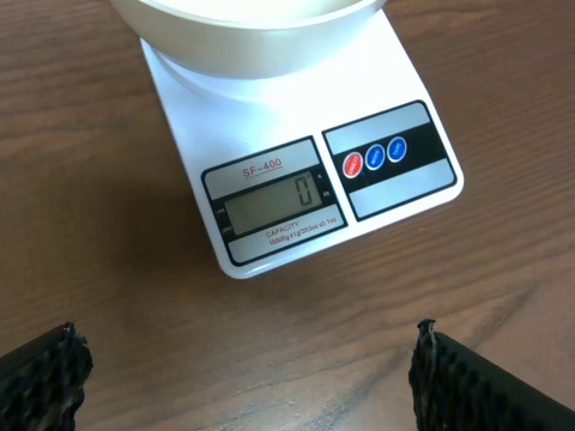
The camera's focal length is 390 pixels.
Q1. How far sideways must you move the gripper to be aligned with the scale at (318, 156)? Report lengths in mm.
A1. 37 mm to the right

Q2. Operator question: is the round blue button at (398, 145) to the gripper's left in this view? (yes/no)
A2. no

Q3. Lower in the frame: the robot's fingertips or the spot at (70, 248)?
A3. the robot's fingertips

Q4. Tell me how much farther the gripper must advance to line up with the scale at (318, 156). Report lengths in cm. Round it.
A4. 14 cm

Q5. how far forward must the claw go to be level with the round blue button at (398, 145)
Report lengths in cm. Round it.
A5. 15 cm

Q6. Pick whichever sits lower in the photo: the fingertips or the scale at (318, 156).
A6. the fingertips

